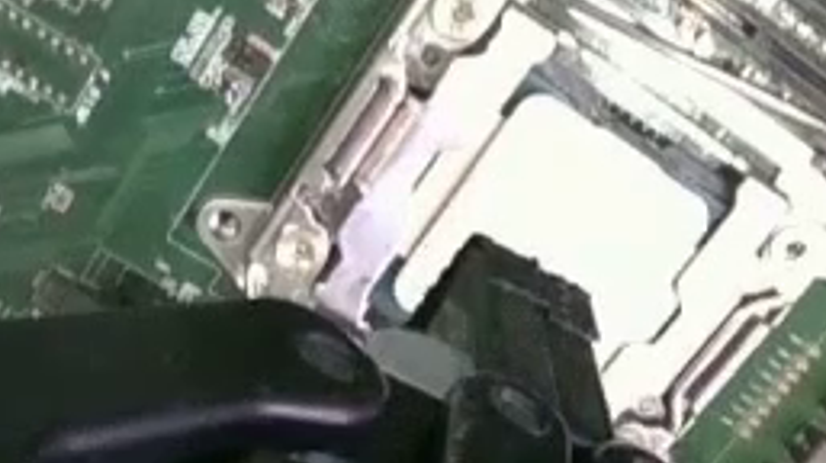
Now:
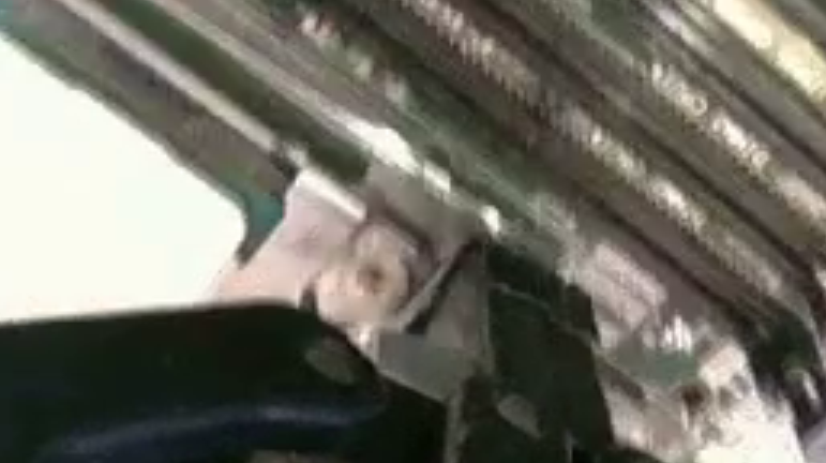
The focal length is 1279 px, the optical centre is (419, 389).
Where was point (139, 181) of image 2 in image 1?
[634, 193]
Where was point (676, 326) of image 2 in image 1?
out of view
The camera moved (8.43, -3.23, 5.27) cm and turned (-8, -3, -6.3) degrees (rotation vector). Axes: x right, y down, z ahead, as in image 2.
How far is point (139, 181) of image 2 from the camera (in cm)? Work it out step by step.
In image 1: (634, 193)
Lens distortion: small
Corrected for the turn = (634, 193) rotated by (8, 3, 6.3) degrees = (743, 32)
Disparity in x = 743 - 139 = 604 px
Pixels from centre = 743 - 419 = 324 px
Depth = (focal length * move right - pixels from centre * move ahead) / disparity = (1279 * 8.43 - 324 * 5.27) / 604 = (10781.97 - 1707.48) / 604 = 9074.49 / 604 = 15.0 cm
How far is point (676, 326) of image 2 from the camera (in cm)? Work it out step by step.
In image 1: out of view, so can't triangulate
Depth ~ 16.6 cm
